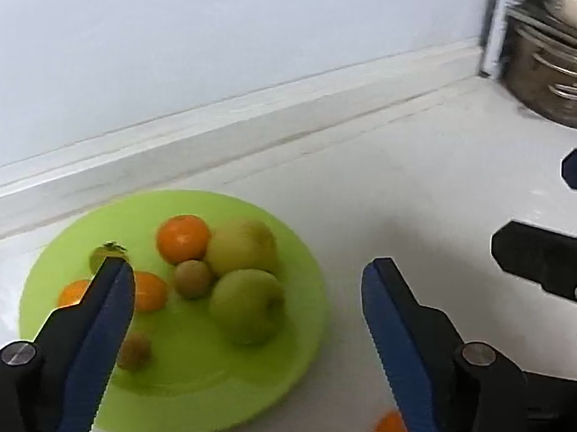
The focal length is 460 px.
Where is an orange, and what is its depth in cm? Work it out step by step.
Position in the image: (181, 240)
Edge pixels: (156, 245), (209, 232)
Size in the image = √((209 - 156)² + (245 - 232)²) = 55 px
Physical size ≈ 4.2 cm
Depth = focal length × physical size / size in the image = 460 × 4.2 / 55 = 35.1 cm
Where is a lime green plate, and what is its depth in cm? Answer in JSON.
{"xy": [201, 383], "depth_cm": 26.4}
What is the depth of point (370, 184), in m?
0.441
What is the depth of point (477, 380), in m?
0.066
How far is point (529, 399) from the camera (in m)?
0.062
